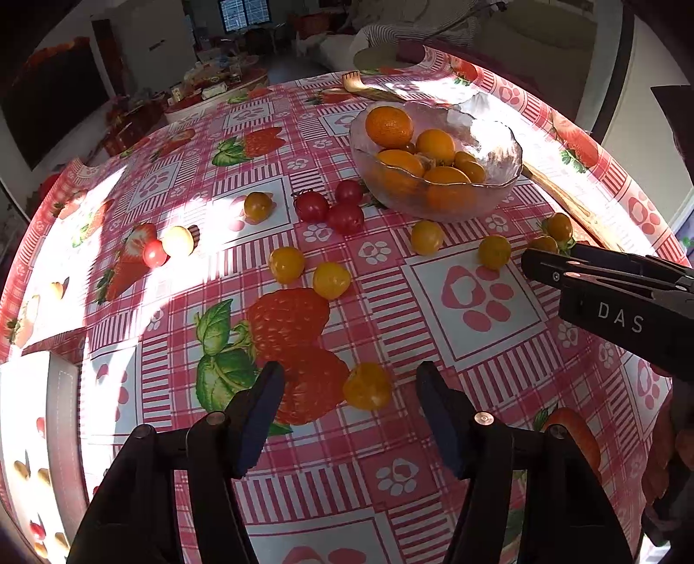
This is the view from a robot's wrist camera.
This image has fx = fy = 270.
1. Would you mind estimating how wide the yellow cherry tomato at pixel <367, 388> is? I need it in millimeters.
~21 mm.
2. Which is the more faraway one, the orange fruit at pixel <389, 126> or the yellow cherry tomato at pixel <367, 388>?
The orange fruit.
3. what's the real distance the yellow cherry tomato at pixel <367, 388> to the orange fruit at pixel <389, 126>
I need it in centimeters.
~16.9 cm.
